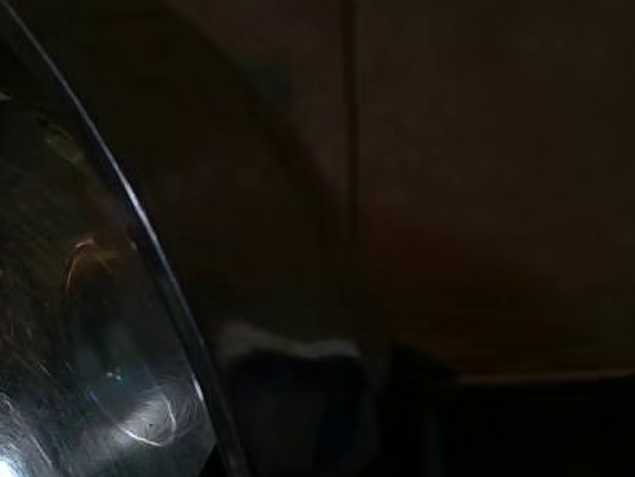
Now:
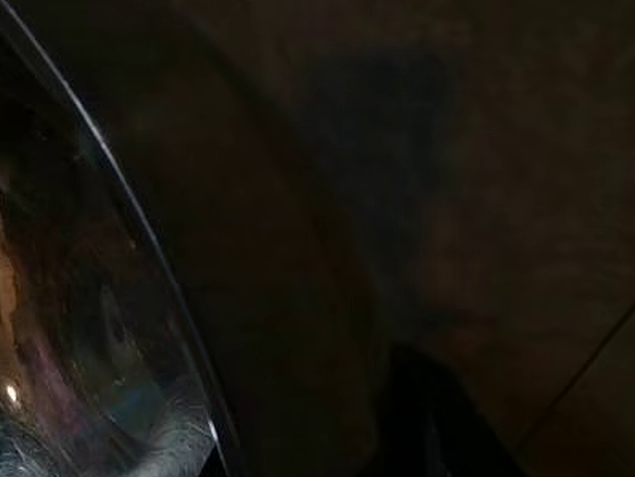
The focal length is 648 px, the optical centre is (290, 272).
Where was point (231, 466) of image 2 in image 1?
on the gripper
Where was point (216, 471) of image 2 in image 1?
on the gripper
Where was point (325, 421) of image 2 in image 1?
on the gripper
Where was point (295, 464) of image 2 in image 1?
on the gripper
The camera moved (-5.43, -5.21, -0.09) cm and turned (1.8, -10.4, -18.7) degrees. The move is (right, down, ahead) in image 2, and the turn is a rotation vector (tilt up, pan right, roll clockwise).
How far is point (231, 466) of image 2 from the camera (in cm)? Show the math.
Match in image 1: it moves with the camera, so can't triangulate
Estimated depth: about 6.2 cm
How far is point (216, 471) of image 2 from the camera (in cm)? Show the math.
Match in image 1: it moves with the camera, so can't triangulate
Estimated depth: about 7.2 cm
